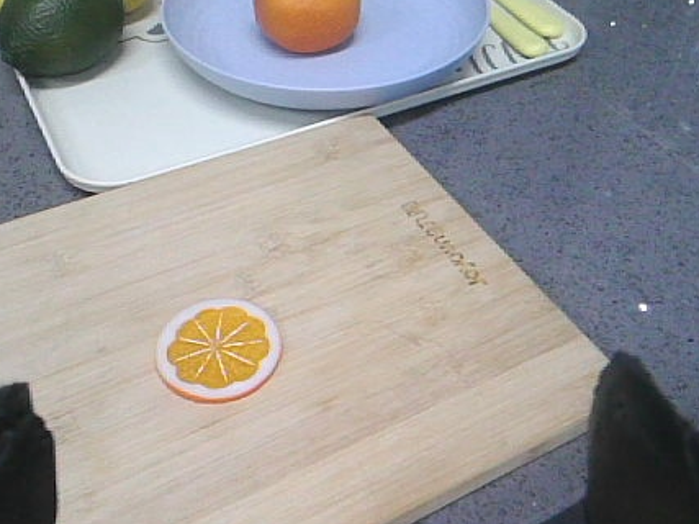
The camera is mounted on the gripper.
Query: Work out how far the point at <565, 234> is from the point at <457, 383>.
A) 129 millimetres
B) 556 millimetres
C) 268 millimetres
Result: A
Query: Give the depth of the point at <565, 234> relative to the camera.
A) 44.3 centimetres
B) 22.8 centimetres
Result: A
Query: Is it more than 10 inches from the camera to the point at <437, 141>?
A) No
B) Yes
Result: B
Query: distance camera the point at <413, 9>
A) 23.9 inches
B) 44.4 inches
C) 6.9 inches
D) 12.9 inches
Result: A
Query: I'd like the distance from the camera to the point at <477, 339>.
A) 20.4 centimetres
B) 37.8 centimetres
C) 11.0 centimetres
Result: B
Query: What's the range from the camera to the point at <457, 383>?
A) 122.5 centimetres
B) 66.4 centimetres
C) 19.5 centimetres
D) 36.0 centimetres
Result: D
